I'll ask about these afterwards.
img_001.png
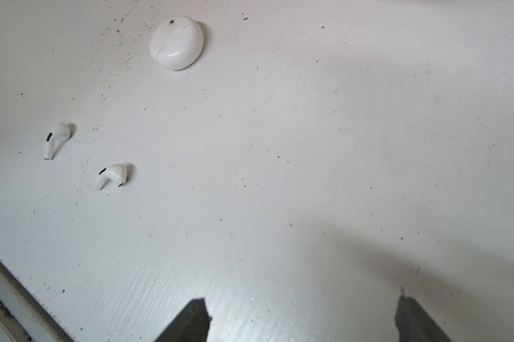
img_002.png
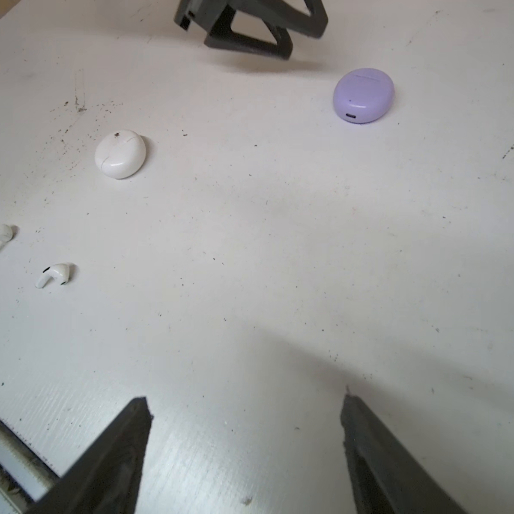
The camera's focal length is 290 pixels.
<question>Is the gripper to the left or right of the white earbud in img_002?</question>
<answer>right</answer>
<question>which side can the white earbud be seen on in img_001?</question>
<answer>left</answer>
